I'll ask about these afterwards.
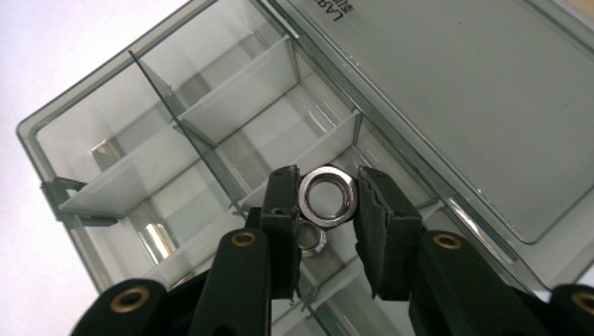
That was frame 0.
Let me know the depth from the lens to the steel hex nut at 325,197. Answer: 15.1 centimeters
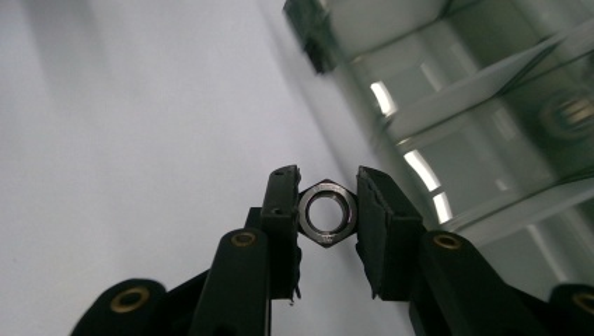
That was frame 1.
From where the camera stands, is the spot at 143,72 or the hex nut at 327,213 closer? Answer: the hex nut at 327,213
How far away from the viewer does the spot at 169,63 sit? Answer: 17.0 centimeters
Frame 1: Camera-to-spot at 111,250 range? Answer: 14.9 centimeters
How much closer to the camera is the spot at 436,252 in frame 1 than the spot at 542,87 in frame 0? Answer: 8.7 centimeters
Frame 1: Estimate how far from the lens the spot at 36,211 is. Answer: 16.1 centimeters
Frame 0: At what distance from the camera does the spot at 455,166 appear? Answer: 14.6 centimeters
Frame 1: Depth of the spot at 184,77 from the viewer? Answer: 16.6 centimeters
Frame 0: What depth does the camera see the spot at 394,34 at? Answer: 16.5 centimeters
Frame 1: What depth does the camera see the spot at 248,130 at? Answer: 15.3 centimeters
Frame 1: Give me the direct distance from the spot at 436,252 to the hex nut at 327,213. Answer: 6.5 centimeters
